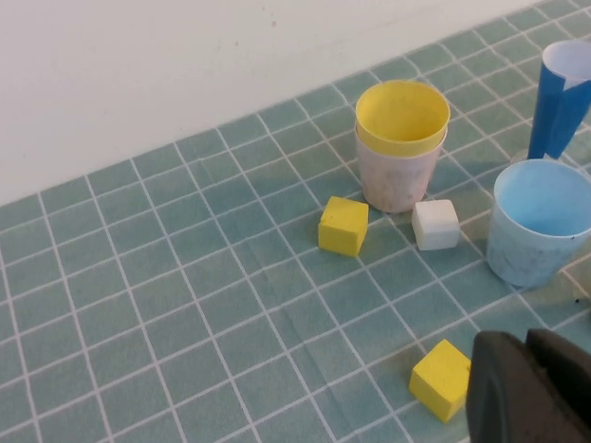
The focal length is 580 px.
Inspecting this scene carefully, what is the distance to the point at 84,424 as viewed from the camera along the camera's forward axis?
43.9 centimetres

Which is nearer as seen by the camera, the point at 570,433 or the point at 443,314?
the point at 570,433

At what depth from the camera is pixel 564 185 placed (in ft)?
1.50

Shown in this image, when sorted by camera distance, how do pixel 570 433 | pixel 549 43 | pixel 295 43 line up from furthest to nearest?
pixel 549 43 > pixel 295 43 > pixel 570 433

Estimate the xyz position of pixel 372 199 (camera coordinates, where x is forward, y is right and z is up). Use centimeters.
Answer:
(54.4, 7.2, 2.1)

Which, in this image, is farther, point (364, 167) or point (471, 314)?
point (364, 167)

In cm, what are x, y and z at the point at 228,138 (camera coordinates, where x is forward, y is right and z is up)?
(64.0, -7.5, 9.3)

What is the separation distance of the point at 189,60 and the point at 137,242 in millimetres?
191

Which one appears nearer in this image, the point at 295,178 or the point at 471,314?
the point at 471,314

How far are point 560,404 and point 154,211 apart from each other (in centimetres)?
52.5

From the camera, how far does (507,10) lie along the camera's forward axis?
0.76 m

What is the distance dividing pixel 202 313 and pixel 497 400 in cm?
42.2

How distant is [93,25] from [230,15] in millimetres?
131

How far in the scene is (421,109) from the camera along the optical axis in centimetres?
51.4

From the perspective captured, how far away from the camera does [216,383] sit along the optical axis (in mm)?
452

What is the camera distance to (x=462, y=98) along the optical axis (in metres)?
0.65

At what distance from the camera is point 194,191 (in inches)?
23.28

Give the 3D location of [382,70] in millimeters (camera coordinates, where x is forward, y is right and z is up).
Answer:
(699, 105, 182)

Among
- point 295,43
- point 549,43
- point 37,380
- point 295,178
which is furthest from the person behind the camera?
point 549,43

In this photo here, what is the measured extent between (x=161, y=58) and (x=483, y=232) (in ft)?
1.15

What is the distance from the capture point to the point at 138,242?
552 millimetres

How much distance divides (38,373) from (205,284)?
151mm

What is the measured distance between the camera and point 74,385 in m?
0.46
